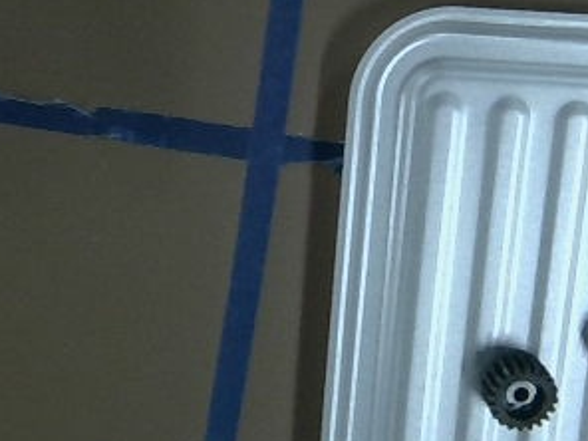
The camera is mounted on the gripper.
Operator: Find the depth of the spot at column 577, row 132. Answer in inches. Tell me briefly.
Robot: 10.8 inches or so.
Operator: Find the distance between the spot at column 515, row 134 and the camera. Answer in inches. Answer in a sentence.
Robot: That's 10.8 inches.
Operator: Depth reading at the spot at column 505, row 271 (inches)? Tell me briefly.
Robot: Approximately 11.3 inches.
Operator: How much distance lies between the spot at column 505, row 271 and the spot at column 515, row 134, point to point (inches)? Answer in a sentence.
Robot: They're about 1.7 inches apart.
